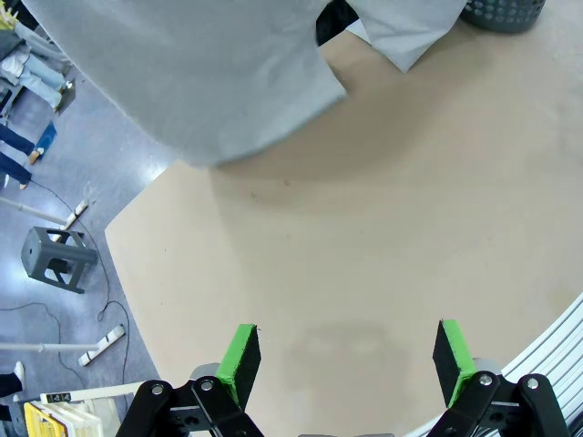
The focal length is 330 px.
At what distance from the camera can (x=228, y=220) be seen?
52.3 cm

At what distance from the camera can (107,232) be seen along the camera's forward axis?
617 millimetres

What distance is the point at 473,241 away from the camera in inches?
15.42

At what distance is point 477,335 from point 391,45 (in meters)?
0.433

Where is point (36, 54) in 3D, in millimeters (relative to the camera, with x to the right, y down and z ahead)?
(-2488, -1657, 2211)

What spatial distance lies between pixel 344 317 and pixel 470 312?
17.0 centimetres

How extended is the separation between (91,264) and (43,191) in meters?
1.120

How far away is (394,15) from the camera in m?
0.382

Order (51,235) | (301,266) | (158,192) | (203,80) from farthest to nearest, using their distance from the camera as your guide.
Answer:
(51,235) > (158,192) > (301,266) > (203,80)

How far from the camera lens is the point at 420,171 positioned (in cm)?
43.7

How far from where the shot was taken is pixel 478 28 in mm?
447

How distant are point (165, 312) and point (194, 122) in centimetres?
32.0

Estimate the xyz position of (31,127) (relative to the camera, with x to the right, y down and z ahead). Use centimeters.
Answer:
(-283.9, -104.4, 269.8)

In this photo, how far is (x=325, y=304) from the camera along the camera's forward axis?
441mm

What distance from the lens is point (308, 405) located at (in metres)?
0.416

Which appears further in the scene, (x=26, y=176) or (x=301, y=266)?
(x=26, y=176)

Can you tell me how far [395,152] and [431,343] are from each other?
0.270m

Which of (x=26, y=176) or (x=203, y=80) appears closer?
(x=203, y=80)

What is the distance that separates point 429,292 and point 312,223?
19.0 centimetres

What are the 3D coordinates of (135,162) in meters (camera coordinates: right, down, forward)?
(-0.971, -0.379, 1.881)

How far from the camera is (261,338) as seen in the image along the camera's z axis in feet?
1.512

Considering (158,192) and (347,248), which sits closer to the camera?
(347,248)

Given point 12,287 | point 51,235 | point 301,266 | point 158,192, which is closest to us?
point 301,266
